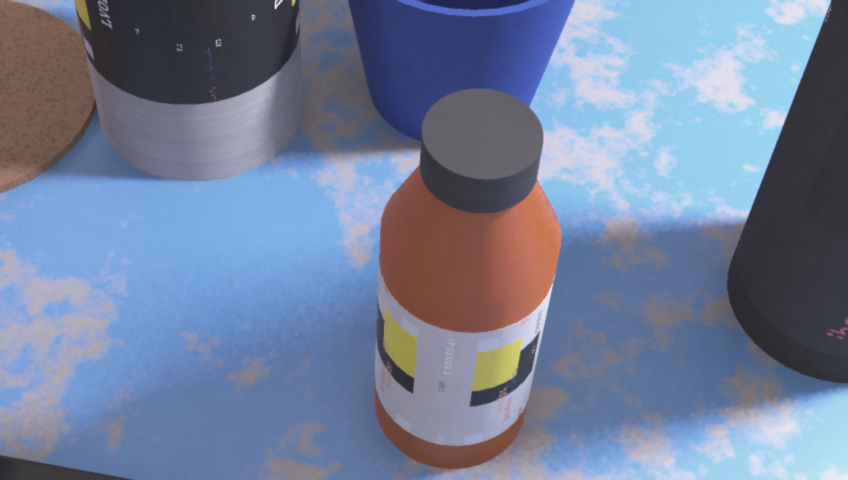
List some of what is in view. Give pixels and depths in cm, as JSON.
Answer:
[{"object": "bottle", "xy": [464, 283], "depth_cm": 33.5}]

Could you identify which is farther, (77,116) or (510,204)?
(77,116)

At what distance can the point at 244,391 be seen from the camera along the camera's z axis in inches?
16.59

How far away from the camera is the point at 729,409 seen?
42.6cm

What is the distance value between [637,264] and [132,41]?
0.614ft

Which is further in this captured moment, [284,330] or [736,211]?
[736,211]

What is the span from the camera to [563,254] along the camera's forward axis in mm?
462

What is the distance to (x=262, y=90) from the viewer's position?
0.453m

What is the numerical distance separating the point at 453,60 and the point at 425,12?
0.084 ft

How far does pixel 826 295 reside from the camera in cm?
40.3

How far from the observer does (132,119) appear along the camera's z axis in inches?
17.91

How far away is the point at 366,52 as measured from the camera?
1.538 ft

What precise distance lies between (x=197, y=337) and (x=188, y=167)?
0.223 feet

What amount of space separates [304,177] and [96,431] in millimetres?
122

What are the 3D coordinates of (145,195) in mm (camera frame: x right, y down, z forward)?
(-99, -16, 469)

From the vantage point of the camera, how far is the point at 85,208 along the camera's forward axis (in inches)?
18.27

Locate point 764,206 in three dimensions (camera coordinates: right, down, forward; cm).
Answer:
(10.7, -1.1, 41.5)
